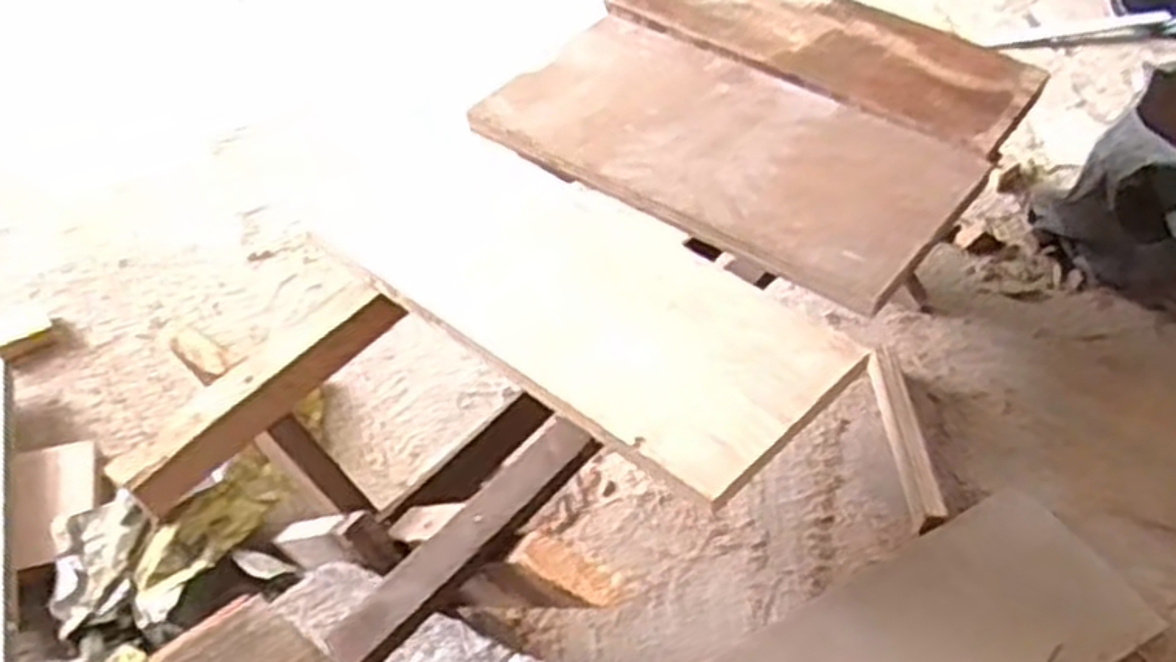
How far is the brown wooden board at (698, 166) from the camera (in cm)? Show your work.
Endpoints: (545, 62), (938, 242)
Physical size: about 31.2 cm
Apparent size = sqrt((938 - 545)^2 + (242 - 62)^2) = 432 px
Focal length: about 1040 px
Depth = focal length * physical size / apparent size = 1040 * 31.2 / 432 = 75.1 cm
